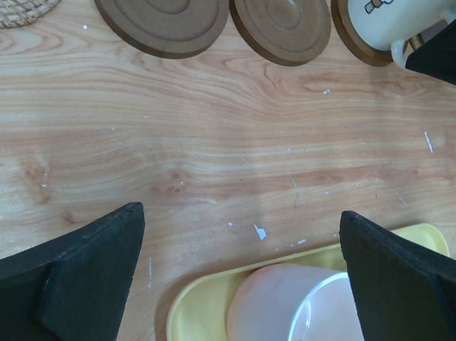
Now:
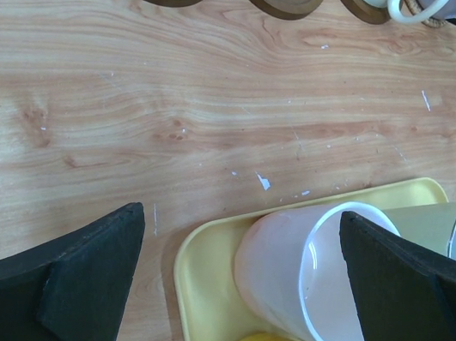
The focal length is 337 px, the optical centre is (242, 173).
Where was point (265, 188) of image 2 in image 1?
[261, 238]
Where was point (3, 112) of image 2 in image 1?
[6, 171]
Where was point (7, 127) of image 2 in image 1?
[9, 185]
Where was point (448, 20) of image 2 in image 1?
hidden
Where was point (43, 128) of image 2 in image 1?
[44, 185]
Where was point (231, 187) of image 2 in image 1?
[227, 238]
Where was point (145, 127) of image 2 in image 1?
[143, 180]
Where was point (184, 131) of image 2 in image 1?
[181, 183]
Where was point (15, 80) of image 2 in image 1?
[19, 138]
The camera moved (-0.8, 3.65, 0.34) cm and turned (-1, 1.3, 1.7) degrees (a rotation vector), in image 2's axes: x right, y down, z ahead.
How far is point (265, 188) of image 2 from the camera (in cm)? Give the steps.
Match in image 1: (261, 238)
Lens distortion: small
Without the rotation = (261, 238) rotated by (1, -1.3, -1.7) degrees = (255, 231)
Parallax in y = 231 − 188 = 43 px
Pixels from centre = 231 − 173 = 58 px
Depth = (focal length × move down − pixels from centre × move ahead) / parallax = (337 × 3.65 − 58 × 0.34) / 43 = (1230.05 − 19.72) / 43 = 1210.33 / 43 = 28.1 cm
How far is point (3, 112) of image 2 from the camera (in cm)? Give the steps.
Match in image 1: (6, 171)
Lens distortion: small
Without the rotation = (6, 171) rotated by (1, -1.3, -1.7) degrees = (-6, 172)
Parallax in y = 172 − 112 = 60 px
Pixels from centre = 172 − 173 = -1 px
Depth = (focal length × move down − pixels from centre × move ahead) / parallax = (337 × 3.65 − (-1) × 0.34) / 60 = (1230.05 − (-0.34)) / 60 = 1230.39 / 60 = 20.5 cm
